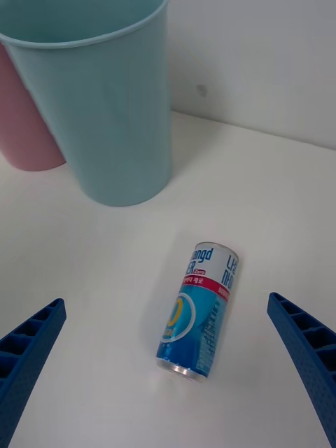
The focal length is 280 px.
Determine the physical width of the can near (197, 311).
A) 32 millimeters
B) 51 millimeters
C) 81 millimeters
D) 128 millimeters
B
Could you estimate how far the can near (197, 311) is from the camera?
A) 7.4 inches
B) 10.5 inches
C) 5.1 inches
B
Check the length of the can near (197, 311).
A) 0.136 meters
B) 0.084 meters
A
